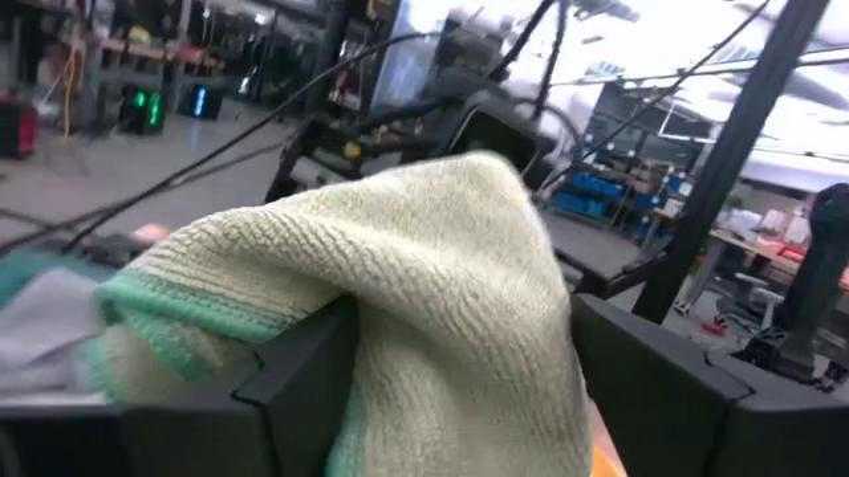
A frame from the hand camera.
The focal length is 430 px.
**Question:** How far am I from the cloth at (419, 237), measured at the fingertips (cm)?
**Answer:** Roughly 2.5 cm.

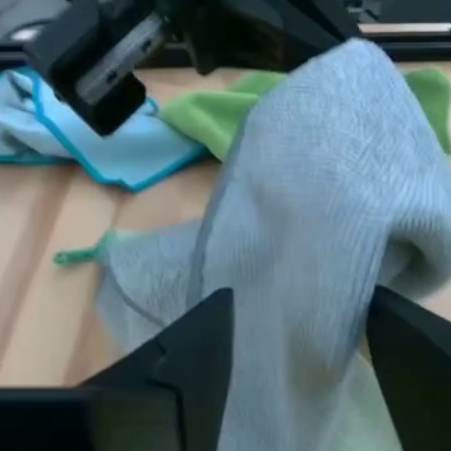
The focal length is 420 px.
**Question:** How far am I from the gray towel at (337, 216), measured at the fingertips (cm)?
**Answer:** Roughly 2.5 cm.

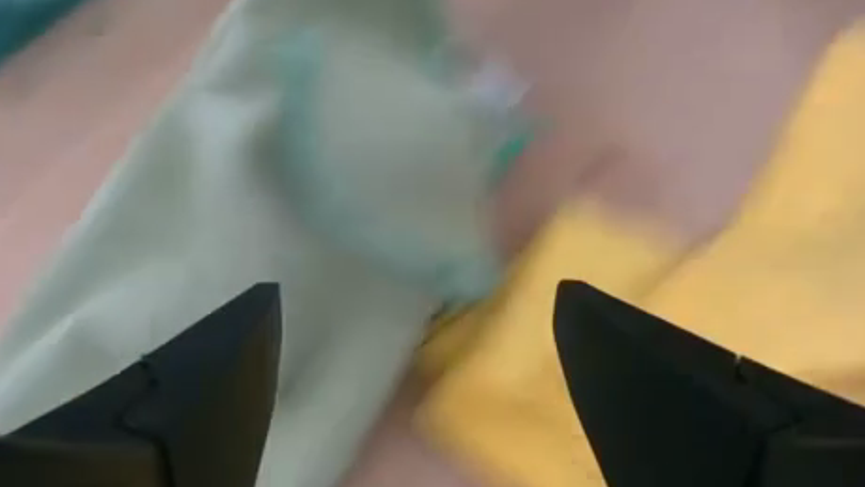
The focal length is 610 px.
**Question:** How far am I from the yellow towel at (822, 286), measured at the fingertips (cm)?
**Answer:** Roughly 16.4 cm.

